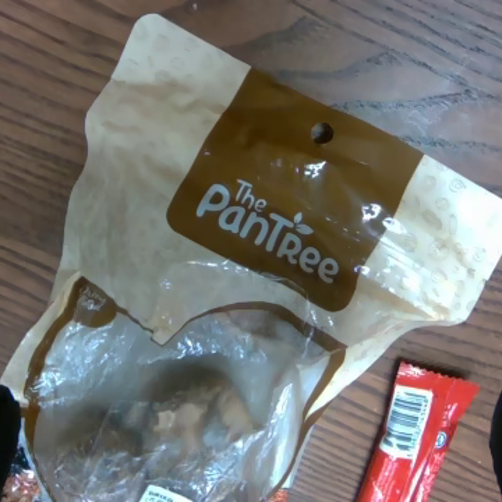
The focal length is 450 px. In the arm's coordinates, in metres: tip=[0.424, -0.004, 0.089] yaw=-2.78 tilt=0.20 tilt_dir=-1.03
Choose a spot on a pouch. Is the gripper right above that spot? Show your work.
Pouch: at (276, 237)
Spot straight below the gripper: (253, 299)
Offset right in the picture ≈ 0.008 m
Offset up in the picture ≈ 0.023 m
Picture right, in the arm's axes = (cos(yaw), sin(yaw)) = (cos(-2.78), sin(-2.78)) = (-0.935, -0.354)
Picture up, in the arm's axes = (-sin(yaw), cos(yaw)) = (0.354, -0.935)
Move = offset right × picture right + offset up × picture up = 0.008 × (-0.935, -0.354) + 0.023 × (0.354, -0.935) = (0.001, -0.024) m
New position = tip + move = (0.424, -0.004) + (0.001, -0.024) = (0.425, -0.028) m
Length of the move = √(0.001² + (-0.024)²) = 0.024 m
Lined up (within 0.02 m)? 0.024 ≥ 0.02, so no
